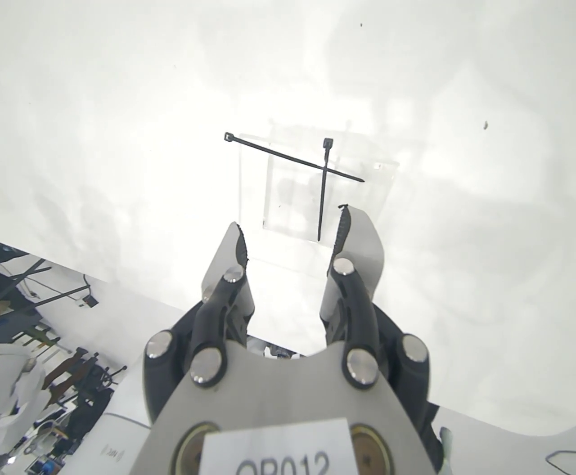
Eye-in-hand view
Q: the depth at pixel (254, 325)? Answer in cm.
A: It's roughly 27.6 centimeters from the lens.
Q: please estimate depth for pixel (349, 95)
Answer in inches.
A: That's 5.1 inches.
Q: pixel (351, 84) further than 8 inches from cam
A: nope
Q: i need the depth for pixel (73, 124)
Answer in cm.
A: It's 20.8 centimeters away.
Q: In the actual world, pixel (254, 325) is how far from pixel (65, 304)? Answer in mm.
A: Around 3564 millimeters.
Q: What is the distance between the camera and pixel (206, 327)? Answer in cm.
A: Looks like 6.2 centimeters.
